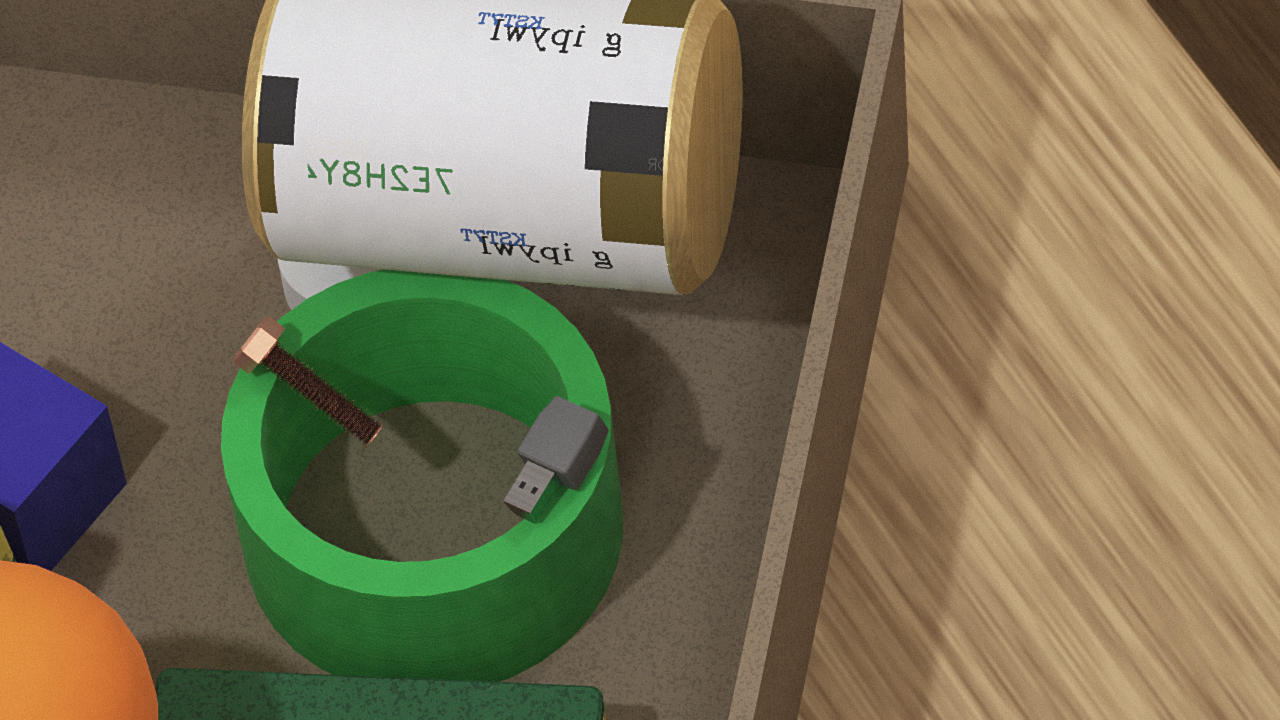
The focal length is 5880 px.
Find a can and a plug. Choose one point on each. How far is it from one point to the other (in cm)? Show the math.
Can: pixel (497, 137), depth ≈ 140.2 cm
Plug: pixel (555, 456), depth ≈ 140.9 cm
Difference in the image plane ≈ 7.7 cm
Depth difference = 140.9 − 140.2 = 0.7 cm
Distance = √(difference in the image plane² + depth difference²) = √(7.7² + 0.7²) = 7.7 cm
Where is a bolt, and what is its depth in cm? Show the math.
Location: (303, 380)
Edges: (249, 337), (375, 436)
Apparent size = √((375 − 249)² + (436 − 337)²) = 160 px
Real size ≈ 3.9 cm
Distance from the camera = focal length × real size / apparent size = 5880 × 3.9 / 160 = 143.3 cm
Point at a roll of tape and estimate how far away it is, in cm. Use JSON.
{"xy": [383, 369], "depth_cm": 147.5}
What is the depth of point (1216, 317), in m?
1.494
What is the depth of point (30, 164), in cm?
153.8
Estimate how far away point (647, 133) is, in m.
1.395
